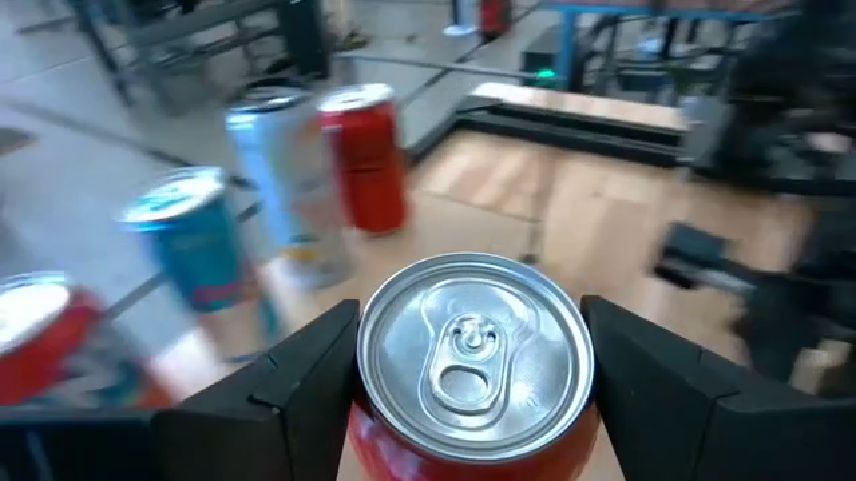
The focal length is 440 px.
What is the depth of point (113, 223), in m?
2.030
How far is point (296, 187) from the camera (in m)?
0.294
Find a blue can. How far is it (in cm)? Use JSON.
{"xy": [179, 214], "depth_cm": 21.7}
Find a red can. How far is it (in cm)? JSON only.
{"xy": [357, 107], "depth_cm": 33.0}
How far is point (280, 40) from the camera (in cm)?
377.2
